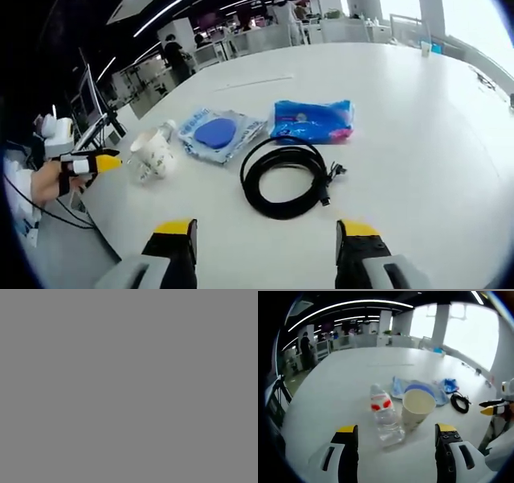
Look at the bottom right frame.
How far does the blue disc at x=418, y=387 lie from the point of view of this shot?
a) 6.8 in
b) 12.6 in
b

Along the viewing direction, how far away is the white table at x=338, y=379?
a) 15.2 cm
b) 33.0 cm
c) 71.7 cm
b

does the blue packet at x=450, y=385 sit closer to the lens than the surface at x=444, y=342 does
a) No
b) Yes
b

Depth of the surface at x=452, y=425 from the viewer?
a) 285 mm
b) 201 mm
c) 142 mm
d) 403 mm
b

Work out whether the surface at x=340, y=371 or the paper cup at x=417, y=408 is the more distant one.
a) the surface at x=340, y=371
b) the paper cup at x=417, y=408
a

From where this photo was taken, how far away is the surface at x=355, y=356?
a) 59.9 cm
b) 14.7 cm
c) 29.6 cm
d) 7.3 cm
a

